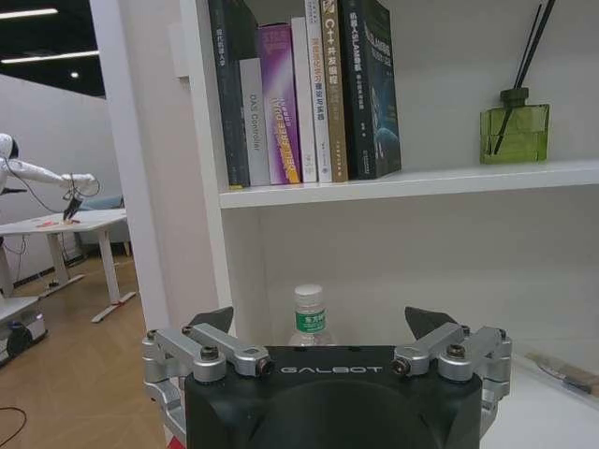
Q: Which would the camera see as farther away: pixel [454, 139] or pixel [58, 72]?
A: Of pixel [454, 139] and pixel [58, 72], the one with the larger depth is pixel [58, 72].
Q: Distance of pixel [289, 199] from the lens?
A: The z-distance from the camera to pixel [289, 199] is 42.0 cm.
Q: Let me know the depth of pixel [364, 289].
A: The z-distance from the camera to pixel [364, 289] is 70.8 cm.
Q: please estimate depth for pixel [167, 244]
A: Pixel [167, 244] is at a depth of 72.7 cm.
Q: Checking: how far is pixel [65, 69] from my camera right now?
A: Measured from the camera, pixel [65, 69] is 457.9 cm away.
Q: Tell me the distance between the camera and pixel [508, 235].
A: Pixel [508, 235] lies at roughly 66.7 cm from the camera.
Q: How far is it from pixel [167, 244] over to pixel [289, 199]?
A: The straight-line distance between pixel [167, 244] and pixel [289, 199] is 40.2 cm.
